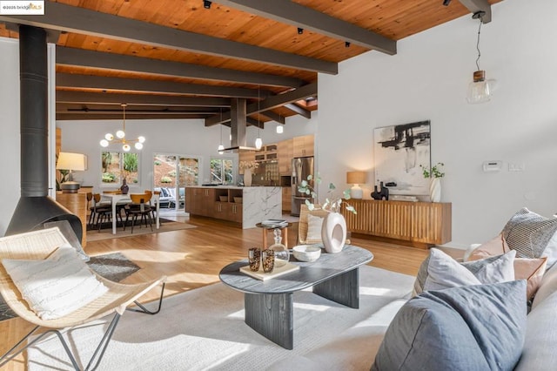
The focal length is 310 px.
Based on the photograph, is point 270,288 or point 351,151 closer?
point 270,288

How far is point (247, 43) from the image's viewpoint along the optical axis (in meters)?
4.82

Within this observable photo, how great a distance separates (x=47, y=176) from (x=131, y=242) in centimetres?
192

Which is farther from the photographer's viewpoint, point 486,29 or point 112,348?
point 486,29

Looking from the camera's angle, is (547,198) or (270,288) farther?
(547,198)

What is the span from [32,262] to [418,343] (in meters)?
2.22

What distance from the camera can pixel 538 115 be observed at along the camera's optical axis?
3863mm

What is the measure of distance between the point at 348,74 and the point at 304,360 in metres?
5.68

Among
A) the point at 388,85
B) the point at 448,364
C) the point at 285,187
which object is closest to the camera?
the point at 448,364

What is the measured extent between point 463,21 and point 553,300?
470cm

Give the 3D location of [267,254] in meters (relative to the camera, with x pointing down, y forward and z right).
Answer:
(0.47, 2.10, -0.07)

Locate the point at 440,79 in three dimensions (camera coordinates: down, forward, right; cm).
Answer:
(-161, 468, 246)

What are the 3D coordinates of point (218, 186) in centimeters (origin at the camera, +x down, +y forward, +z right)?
(3, 799, -155)

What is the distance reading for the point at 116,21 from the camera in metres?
3.81

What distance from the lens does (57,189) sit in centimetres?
488

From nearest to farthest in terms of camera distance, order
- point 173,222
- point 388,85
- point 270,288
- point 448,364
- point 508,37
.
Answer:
point 448,364
point 270,288
point 508,37
point 388,85
point 173,222

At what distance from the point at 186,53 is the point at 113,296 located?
4252 millimetres

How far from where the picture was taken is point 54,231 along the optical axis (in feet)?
7.64

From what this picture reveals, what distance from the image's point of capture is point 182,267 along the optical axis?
12.3 feet

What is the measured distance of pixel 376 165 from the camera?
5.47m

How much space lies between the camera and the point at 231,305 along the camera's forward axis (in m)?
2.63

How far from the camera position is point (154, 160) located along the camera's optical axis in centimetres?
980

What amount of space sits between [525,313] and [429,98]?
458 centimetres
